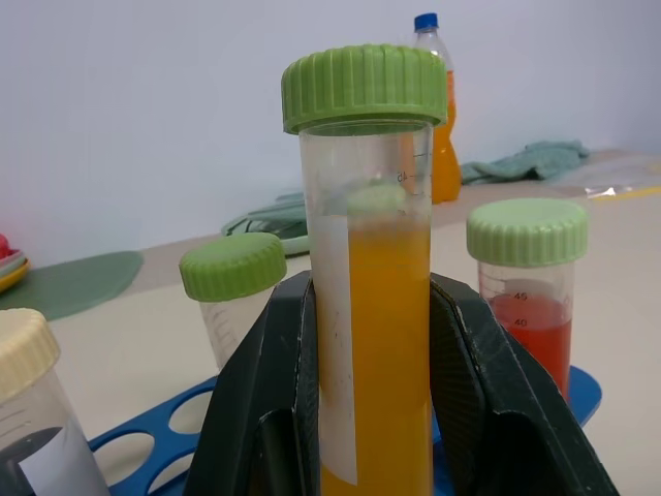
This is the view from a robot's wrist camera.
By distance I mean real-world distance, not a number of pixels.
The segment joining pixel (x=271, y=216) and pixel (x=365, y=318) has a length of 0.41 m.
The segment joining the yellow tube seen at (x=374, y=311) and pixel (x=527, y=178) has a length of 0.64 m.
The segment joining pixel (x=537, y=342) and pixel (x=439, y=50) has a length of 0.51 m.
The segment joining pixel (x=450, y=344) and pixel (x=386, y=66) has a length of 0.05 m.
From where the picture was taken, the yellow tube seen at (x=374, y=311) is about 0.08 m away.
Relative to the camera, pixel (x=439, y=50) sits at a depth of 0.53 m.
